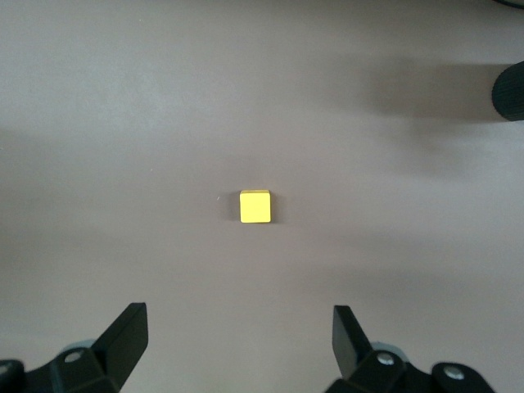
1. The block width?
approx. 5.2 cm
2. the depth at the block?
approx. 52.9 cm
